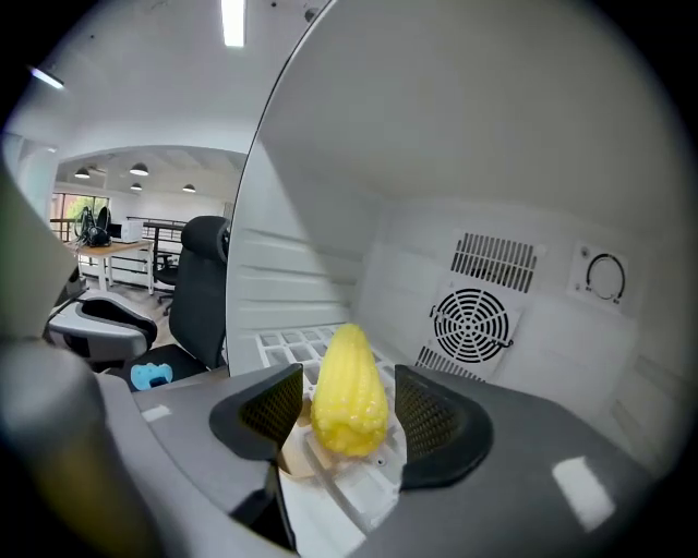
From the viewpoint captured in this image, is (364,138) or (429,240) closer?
(364,138)

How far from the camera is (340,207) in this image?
0.700 ft

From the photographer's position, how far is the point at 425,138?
0.312 ft

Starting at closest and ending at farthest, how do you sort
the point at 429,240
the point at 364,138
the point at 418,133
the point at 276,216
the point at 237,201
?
the point at 418,133 → the point at 364,138 → the point at 237,201 → the point at 276,216 → the point at 429,240

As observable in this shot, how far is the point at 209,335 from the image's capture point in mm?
533

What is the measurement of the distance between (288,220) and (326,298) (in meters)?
0.124

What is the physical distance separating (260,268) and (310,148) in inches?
5.71

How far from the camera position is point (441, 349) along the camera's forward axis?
0.597ft

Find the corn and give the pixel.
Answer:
[349,387]

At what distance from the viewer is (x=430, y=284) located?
203 mm

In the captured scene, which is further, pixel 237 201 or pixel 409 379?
pixel 237 201

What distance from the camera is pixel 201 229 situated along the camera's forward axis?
20.88 inches

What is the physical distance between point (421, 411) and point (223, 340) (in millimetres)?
729

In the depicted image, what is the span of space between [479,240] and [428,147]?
0.387ft

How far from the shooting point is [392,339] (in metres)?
0.241

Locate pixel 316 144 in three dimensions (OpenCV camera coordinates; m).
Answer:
(-0.032, -0.136, 0.134)

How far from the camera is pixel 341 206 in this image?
0.214 meters

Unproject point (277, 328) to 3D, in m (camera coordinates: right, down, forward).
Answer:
(-0.099, 0.066, 0.212)
